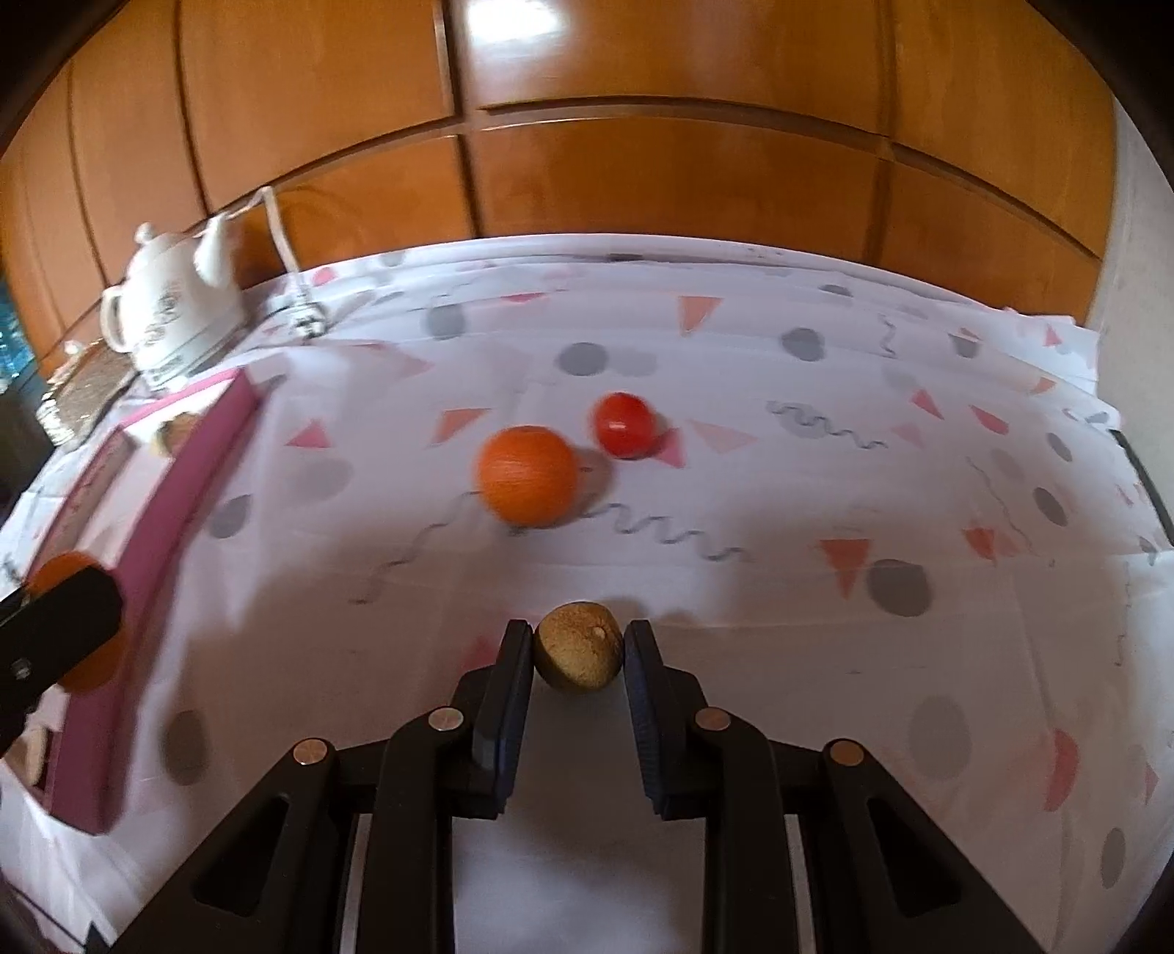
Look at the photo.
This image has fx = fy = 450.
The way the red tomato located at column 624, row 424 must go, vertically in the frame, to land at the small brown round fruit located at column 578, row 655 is down.
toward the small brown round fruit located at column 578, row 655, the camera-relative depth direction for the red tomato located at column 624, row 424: closer
